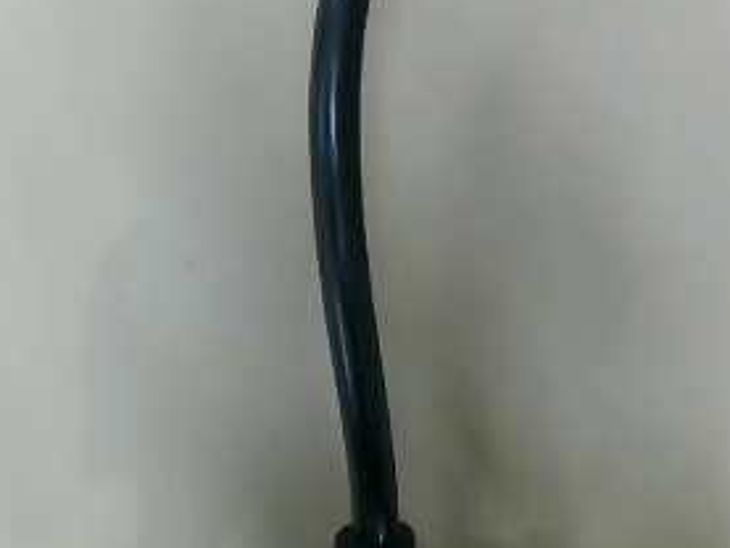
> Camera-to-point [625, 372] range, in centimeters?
15.9 centimetres
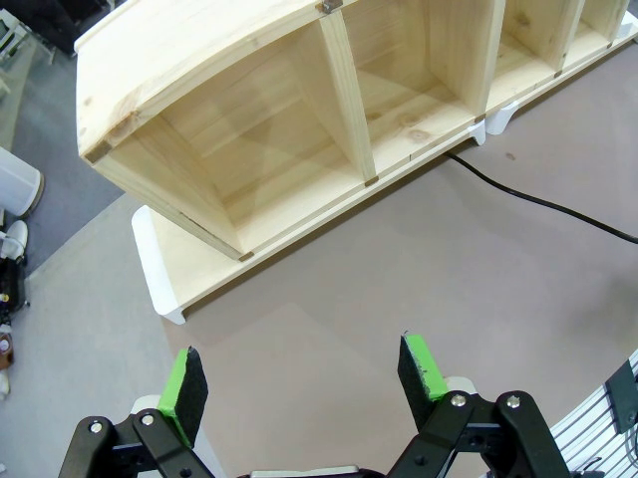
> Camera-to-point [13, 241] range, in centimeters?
123.4 centimetres
